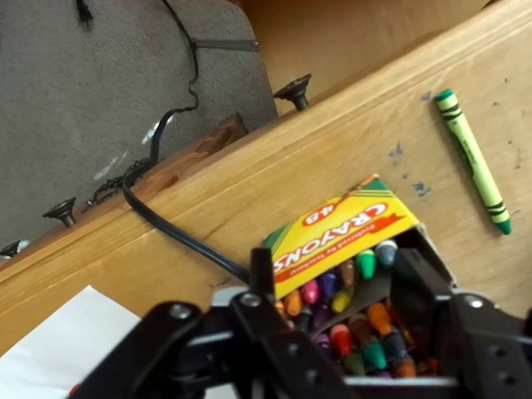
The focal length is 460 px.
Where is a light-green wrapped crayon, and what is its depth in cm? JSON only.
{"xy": [474, 163], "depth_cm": 24.6}
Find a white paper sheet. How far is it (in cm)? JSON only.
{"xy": [43, 359], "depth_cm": 29.9}
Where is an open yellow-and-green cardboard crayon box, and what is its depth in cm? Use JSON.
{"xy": [335, 235], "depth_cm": 21.0}
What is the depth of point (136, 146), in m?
1.029
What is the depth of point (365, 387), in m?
0.095
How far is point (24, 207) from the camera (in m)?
1.097
